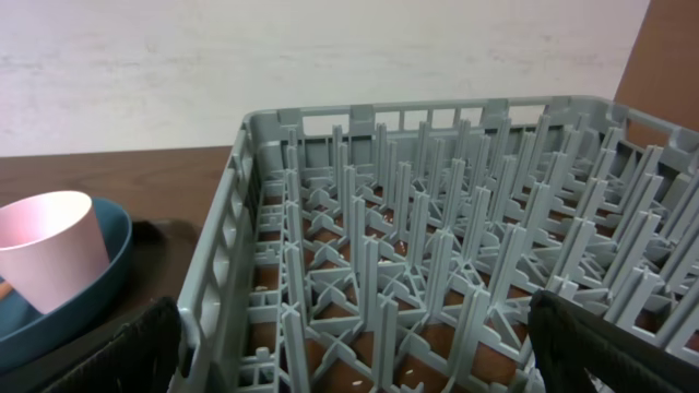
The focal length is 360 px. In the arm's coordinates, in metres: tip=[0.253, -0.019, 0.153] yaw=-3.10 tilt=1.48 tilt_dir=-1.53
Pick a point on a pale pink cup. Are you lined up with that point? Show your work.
Pale pink cup: pixel (55, 258)
Where the gripper would land if lowered vertically: below the picture
Gap right in the picture ~ -0.216 m
Gap up in the picture ~ 0.132 m
Picture right, in the arm's axes = (cos(yaw), sin(yaw)) = (cos(-3.10), sin(-3.10)) = (-0.999, -0.042)
Picture up, in the arm's axes = (-sin(yaw), cos(yaw)) = (0.042, -0.999)
Move = gap right * picture right + gap up * picture up = -0.216 * (-0.999, -0.042) + 0.132 * (0.042, -0.999) = (0.221, -0.123) m
Target = tip + move = (0.253, -0.019) + (0.221, -0.123) = (0.474, -0.142) m
Distance to move = sqrt(0.221**2 + (-0.123)**2) = 0.253 m
Lined up (within 0.02 m)? 0.253 >= 0.02, so no
